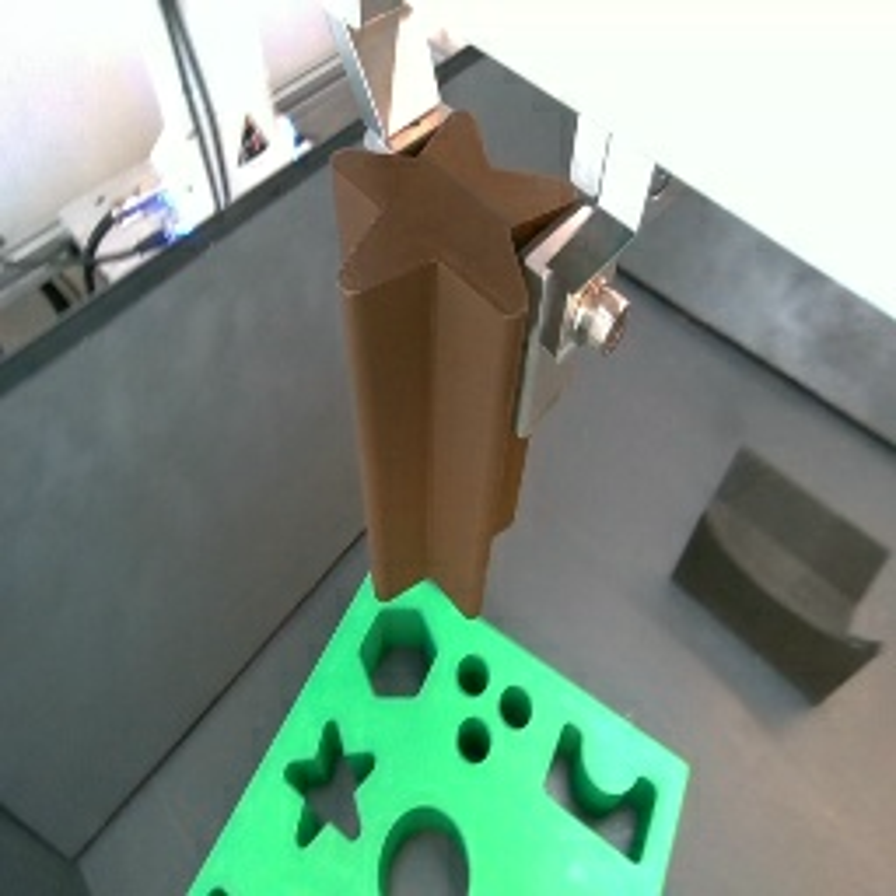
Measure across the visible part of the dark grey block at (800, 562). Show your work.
Physical span ~ 10.9 cm
Edges: (745, 636), (835, 516)
Span in the image = sqrt((835 - 745)**2 + (636 - 516)**2) = 150 px
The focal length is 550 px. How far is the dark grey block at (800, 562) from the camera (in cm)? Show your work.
Depth = focal length * physical span / span in the image = 550 * 10.9 / 150 = 40.0 cm
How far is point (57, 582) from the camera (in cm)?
35.3
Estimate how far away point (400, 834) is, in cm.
34.5
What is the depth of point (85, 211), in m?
0.695
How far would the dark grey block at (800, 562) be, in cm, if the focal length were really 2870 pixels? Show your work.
Depth = focal length * physical span / span in the image = 2870 * 10.9 / 150 = 208.6 cm
